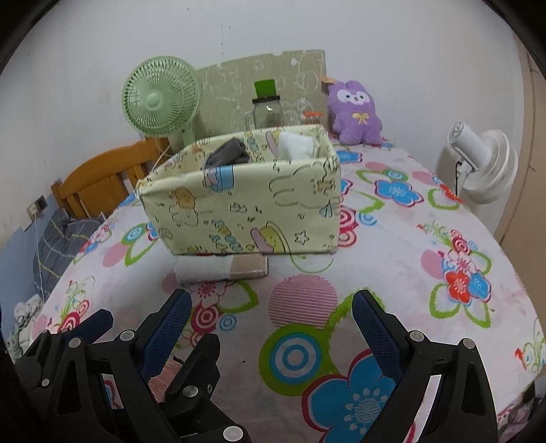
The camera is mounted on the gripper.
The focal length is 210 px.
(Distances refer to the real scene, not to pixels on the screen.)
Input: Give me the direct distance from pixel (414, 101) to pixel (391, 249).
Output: 642 millimetres.
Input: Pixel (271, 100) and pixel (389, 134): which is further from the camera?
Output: Pixel (389, 134).
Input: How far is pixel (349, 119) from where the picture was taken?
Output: 446 millimetres.
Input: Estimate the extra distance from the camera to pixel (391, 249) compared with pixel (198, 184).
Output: 27 millimetres.
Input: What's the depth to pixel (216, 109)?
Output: 571 millimetres.
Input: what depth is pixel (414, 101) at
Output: 474 millimetres.
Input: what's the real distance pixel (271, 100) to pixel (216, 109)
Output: 236 millimetres.
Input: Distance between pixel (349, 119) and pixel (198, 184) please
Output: 453 millimetres.
